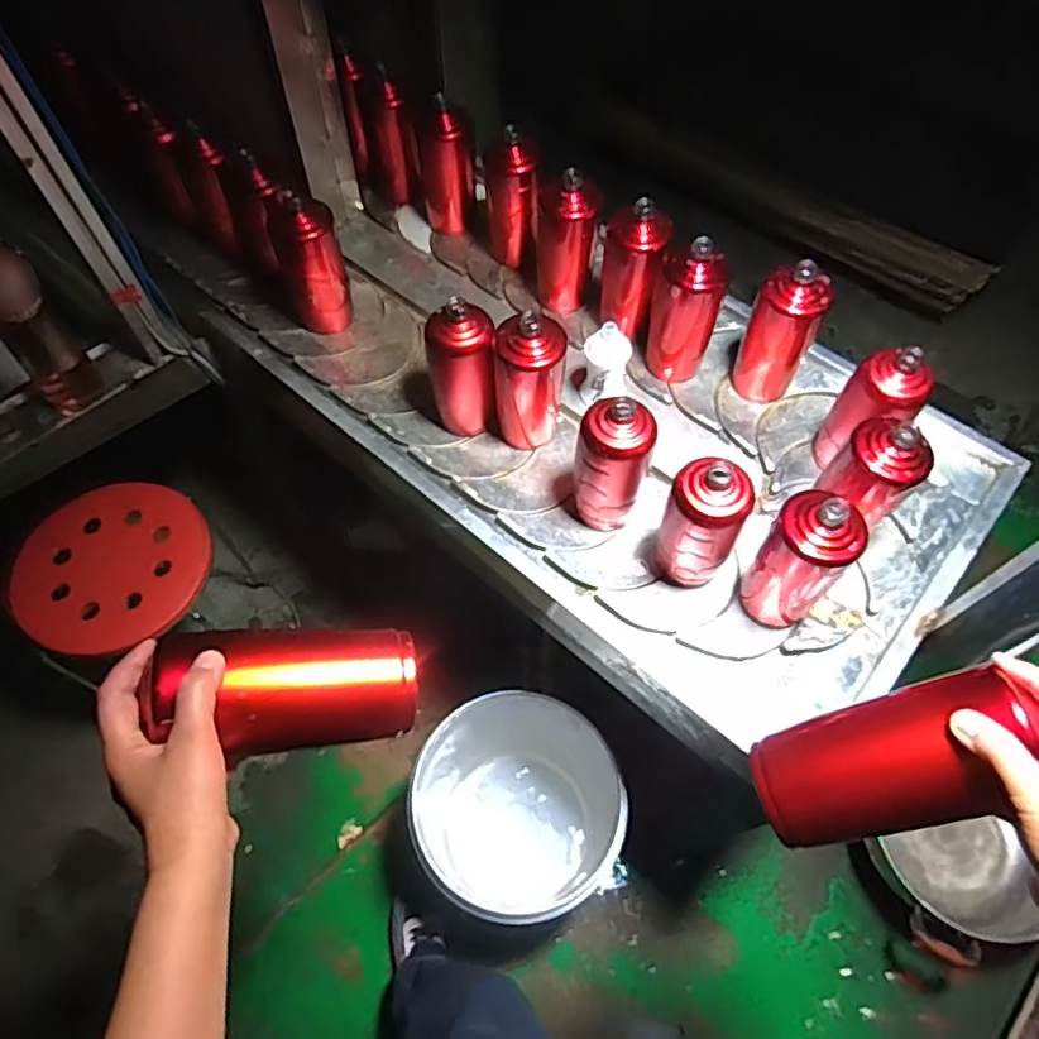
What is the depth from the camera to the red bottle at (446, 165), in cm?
108.4
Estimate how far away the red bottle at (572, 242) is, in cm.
99.4
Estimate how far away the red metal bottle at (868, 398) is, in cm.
84.1
